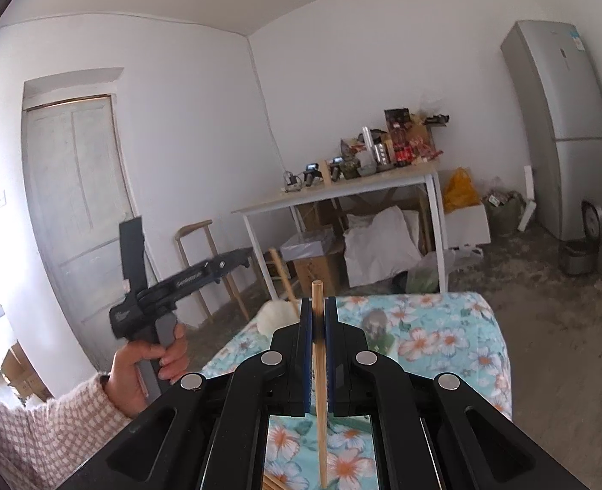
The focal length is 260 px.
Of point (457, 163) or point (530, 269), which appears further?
point (457, 163)

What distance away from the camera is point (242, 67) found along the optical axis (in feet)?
7.822

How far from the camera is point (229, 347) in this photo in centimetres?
57.1

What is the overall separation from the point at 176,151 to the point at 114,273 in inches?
41.20

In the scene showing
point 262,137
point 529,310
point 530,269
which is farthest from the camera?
point 262,137

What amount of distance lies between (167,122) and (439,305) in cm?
219.0

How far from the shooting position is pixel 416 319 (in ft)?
1.443

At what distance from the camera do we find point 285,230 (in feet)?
9.044

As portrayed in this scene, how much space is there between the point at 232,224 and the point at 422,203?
154.9cm

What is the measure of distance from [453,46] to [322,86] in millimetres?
1311

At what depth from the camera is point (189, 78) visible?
188.6 cm

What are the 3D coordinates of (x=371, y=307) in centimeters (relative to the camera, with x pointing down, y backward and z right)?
(13.1, -52.9, 14.6)

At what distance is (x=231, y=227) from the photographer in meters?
2.219

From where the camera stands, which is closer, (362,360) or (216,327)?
(362,360)

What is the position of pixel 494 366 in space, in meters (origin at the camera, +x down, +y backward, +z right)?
(0.184, -0.282, 0.283)

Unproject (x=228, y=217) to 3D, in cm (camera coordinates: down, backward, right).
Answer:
(-23.2, -220.4, -62.6)

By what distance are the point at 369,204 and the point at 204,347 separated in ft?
5.475

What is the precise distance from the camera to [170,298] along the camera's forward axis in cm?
22.1

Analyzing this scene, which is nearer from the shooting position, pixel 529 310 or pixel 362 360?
pixel 362 360

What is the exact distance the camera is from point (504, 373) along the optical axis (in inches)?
10.57

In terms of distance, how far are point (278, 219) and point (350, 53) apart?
5.970 ft

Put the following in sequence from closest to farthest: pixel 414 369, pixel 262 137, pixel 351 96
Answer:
pixel 414 369 → pixel 351 96 → pixel 262 137

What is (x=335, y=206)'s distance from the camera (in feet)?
8.032
